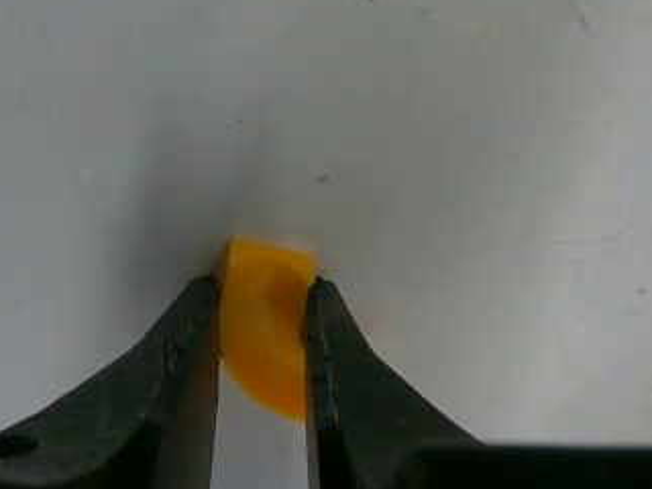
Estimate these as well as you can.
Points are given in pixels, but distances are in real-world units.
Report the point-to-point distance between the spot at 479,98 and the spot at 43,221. 0.079 meters
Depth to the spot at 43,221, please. 0.140 meters
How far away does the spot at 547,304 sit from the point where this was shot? 0.158 meters
